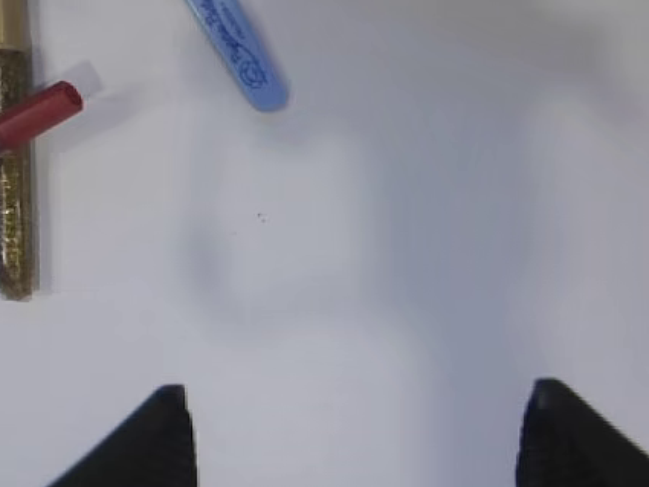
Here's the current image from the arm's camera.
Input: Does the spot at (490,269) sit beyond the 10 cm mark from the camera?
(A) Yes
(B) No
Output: (A)
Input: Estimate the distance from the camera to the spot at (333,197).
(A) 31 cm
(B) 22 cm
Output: (A)
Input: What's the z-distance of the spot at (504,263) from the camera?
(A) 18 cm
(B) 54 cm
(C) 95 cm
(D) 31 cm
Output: (D)
